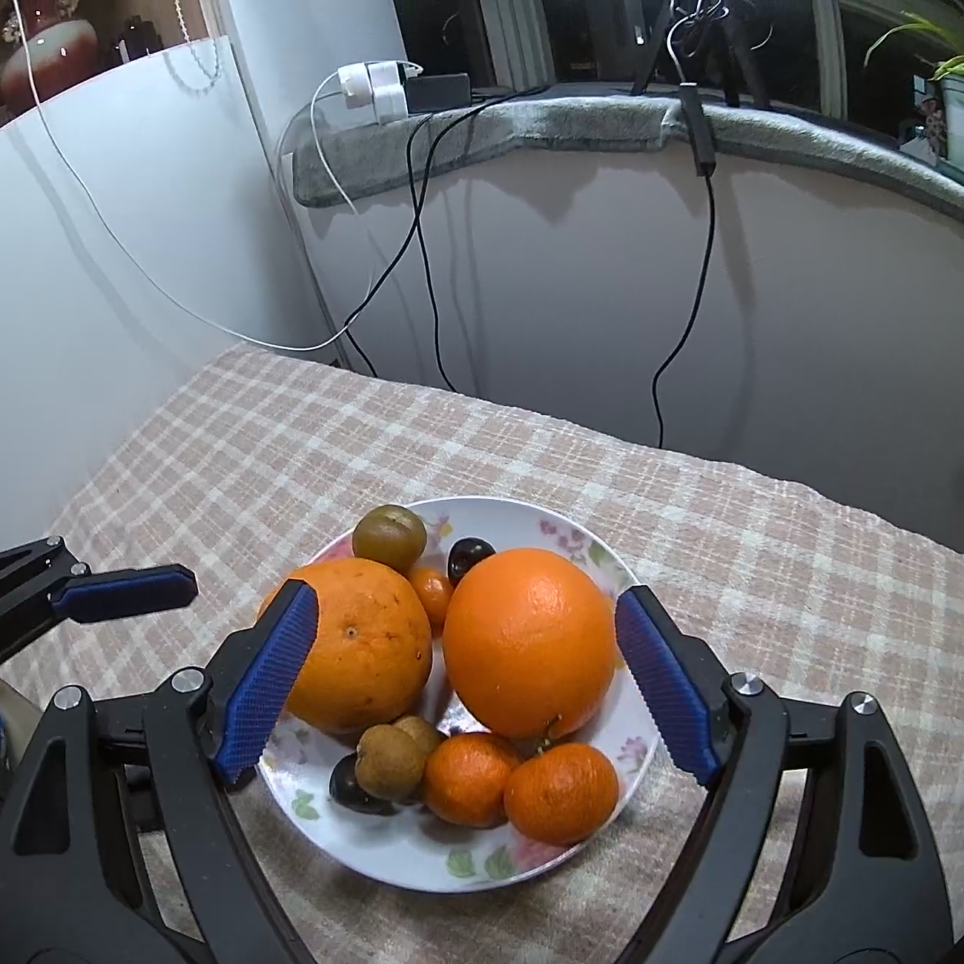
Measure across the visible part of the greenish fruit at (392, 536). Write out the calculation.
True span ≈ 3.3 cm
Opposite edges: (358, 523), (425, 549)
Span in pixels = √((425 − 358)² + (549 − 523)²) = 72 px
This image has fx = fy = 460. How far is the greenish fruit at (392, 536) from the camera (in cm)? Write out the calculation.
Distance from the camera = focal length × true span ÷ span in pixels = 460 × 3.3 ÷ 72 = 21.1 cm
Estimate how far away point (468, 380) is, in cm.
55.8
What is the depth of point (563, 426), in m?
0.301
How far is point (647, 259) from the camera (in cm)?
32.3
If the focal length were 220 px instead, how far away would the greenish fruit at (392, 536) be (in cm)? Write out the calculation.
Distance from the camera = focal length × true span ÷ span in pixels = 220 × 3.3 ÷ 72 = 10.1 cm
